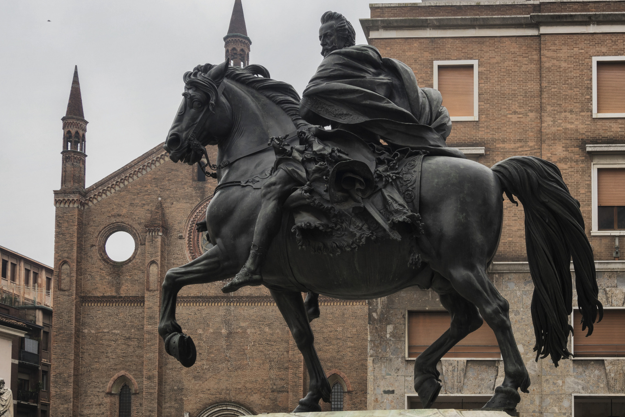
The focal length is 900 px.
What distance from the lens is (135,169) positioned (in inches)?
1901

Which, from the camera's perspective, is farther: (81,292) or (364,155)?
(81,292)

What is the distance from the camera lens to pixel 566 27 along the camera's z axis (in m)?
27.3

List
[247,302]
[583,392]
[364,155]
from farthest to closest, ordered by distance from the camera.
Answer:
1. [247,302]
2. [583,392]
3. [364,155]

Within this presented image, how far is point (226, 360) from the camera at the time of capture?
44.7 m

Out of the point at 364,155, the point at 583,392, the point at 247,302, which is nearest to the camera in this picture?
the point at 364,155

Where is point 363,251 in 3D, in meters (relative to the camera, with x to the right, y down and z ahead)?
(0.35, 0.29, 6.10)

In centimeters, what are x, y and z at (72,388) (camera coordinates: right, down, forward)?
(-1196, 896, 4511)

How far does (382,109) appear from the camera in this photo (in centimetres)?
643

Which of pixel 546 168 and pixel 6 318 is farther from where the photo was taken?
pixel 6 318

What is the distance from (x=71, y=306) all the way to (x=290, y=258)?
42.2 m

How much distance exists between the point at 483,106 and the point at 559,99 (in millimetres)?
2321

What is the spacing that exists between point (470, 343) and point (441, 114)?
19.5 metres

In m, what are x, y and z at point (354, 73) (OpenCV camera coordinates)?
(0.31, -0.99, 6.60)

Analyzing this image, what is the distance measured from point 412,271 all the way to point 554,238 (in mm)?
1090

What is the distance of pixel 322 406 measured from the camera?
3825 centimetres

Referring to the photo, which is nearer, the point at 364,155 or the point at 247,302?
the point at 364,155

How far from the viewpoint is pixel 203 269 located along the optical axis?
632 centimetres

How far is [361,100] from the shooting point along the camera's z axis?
6.42 m

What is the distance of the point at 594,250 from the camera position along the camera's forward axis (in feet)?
83.3

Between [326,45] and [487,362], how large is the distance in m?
19.9

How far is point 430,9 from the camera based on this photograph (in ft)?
91.5

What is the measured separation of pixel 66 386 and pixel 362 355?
15039mm
